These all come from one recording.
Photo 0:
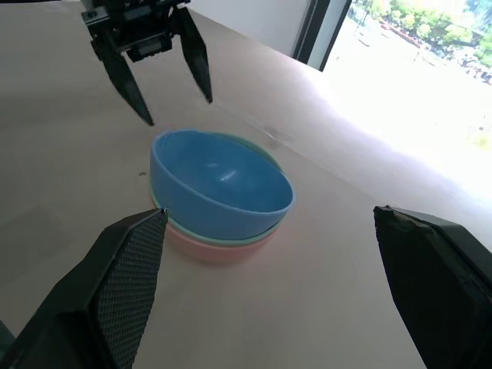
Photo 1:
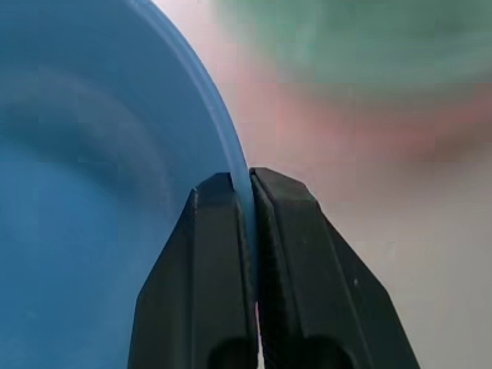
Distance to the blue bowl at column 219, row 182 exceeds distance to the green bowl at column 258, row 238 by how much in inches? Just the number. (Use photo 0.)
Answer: 2.5
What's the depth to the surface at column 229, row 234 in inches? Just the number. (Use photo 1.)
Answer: 2.8
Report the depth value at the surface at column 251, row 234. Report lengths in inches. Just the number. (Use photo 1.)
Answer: 3.2
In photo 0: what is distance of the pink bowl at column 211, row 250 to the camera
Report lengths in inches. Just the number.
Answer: 9.9
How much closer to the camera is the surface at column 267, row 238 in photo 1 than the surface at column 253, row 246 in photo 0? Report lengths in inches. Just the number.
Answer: 7.5
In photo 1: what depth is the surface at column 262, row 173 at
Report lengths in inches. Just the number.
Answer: 3.4
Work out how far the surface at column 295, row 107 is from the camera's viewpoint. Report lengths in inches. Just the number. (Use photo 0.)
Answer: 22.0
